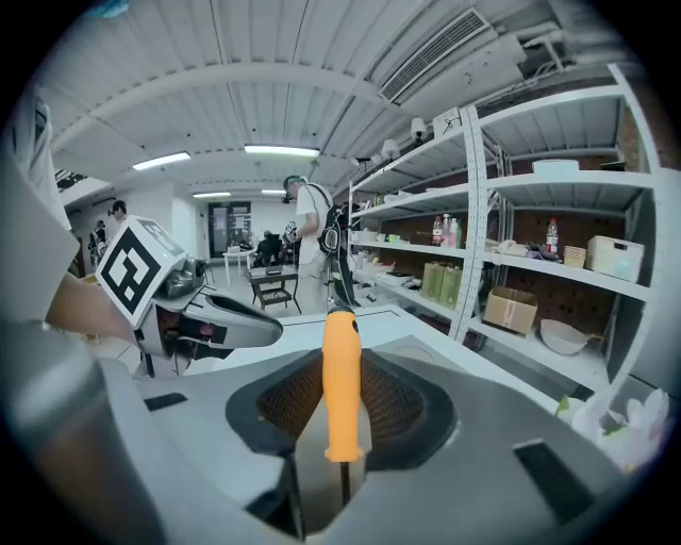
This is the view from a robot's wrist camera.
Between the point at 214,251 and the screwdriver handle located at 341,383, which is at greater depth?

Looks like the point at 214,251.

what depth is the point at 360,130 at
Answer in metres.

2.115 metres or so.

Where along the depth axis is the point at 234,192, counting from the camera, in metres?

It's roughly 4.129 metres from the lens.

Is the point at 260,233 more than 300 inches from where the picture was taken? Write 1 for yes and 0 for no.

0

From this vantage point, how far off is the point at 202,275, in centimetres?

15.5 centimetres, roughly.

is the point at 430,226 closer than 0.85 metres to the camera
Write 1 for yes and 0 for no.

0

